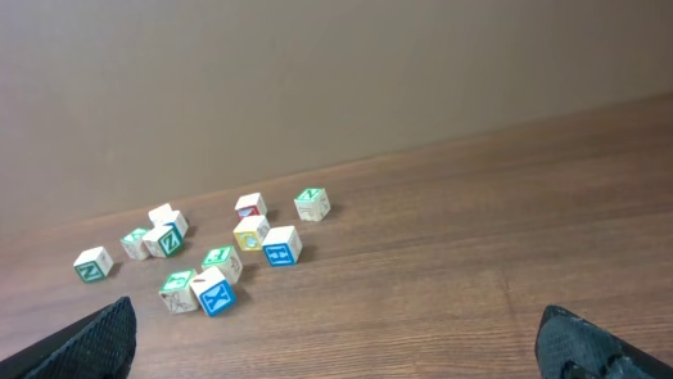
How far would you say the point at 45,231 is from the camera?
735 mm

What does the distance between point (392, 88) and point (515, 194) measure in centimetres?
22.6

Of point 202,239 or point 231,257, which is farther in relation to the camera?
point 202,239

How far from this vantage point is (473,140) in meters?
0.593

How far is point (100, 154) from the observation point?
0.669m

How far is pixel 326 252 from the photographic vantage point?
17.80 inches

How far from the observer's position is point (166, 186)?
2.258 feet

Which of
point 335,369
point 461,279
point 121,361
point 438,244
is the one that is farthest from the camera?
point 438,244

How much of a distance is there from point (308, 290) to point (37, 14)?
54.4 cm

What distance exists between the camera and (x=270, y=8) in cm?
53.7

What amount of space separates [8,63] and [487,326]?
2.388ft

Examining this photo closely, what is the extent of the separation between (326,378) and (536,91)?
18.23 inches

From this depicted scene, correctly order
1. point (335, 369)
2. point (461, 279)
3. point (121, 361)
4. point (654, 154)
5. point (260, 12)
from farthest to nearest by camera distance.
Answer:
point (260, 12), point (654, 154), point (461, 279), point (335, 369), point (121, 361)

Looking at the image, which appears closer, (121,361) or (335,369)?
(121,361)

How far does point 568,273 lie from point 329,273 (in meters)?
0.211

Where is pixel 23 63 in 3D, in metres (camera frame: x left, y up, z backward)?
(0.463, 0.186, -0.604)

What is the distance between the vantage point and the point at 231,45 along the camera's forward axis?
1.857ft

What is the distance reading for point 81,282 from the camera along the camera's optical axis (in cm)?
53.9

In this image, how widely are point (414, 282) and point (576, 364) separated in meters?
0.300

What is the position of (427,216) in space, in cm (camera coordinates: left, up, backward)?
(-9.9, -2.9, -46.0)

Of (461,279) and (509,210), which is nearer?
(461,279)

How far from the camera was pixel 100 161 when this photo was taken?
0.674m

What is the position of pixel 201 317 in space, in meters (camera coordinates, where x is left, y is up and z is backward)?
(0.132, -0.125, -0.411)
